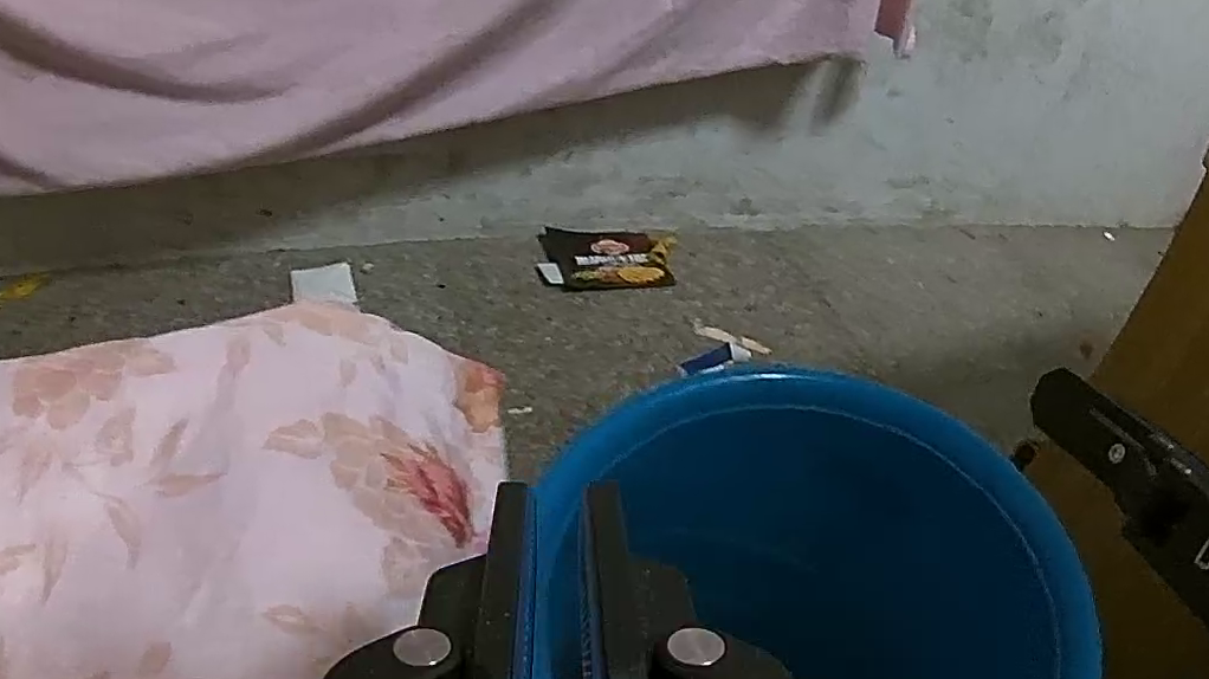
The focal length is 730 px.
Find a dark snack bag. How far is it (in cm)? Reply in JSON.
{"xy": [609, 257], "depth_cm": 122.7}
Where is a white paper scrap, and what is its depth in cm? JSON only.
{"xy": [324, 283], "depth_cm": 111.1}
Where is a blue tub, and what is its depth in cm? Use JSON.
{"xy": [994, 469], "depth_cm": 31.9}
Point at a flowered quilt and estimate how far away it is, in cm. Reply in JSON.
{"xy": [165, 469], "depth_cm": 23.2}
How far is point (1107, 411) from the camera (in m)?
0.145
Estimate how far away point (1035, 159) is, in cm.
138.2
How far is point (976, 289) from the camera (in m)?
1.297
